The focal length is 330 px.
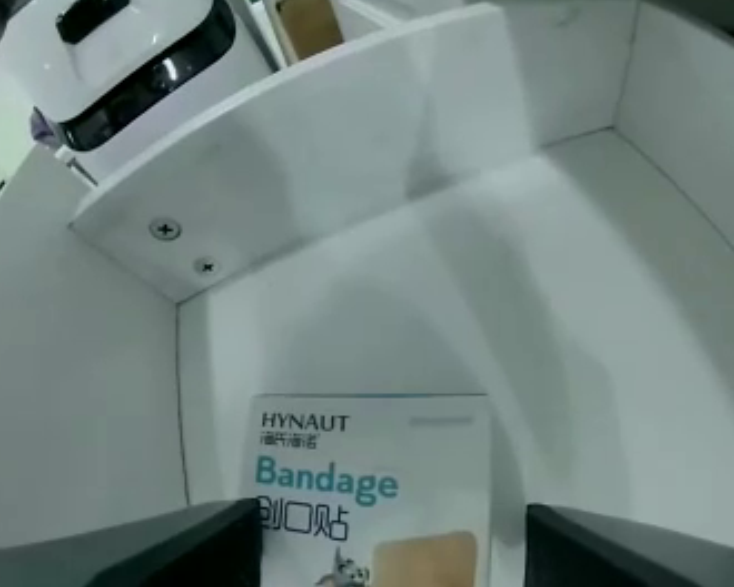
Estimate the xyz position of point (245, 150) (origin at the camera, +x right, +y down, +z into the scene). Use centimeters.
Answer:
(-5.1, -6.2, 13.7)

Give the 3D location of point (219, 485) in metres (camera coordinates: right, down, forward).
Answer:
(-0.072, 0.089, 0.138)

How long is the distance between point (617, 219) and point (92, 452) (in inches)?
10.20

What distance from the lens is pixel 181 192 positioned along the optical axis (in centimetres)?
14.5

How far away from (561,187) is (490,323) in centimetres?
8.3

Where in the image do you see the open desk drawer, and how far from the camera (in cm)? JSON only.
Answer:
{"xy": [637, 265], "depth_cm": 12.1}

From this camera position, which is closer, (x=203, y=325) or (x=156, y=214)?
(x=156, y=214)

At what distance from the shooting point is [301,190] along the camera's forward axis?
0.523 feet

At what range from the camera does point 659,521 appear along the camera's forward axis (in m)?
0.07

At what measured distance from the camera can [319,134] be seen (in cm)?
13.9

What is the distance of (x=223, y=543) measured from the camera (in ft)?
0.19

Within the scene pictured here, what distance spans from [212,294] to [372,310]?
10.4 cm

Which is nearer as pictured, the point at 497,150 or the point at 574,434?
the point at 574,434

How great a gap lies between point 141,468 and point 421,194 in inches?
7.74

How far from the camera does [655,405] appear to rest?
0.307 feet

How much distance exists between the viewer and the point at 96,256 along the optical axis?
0.16m

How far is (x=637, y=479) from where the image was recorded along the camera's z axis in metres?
0.08

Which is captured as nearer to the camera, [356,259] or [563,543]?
[563,543]

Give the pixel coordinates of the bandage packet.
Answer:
[361,532]
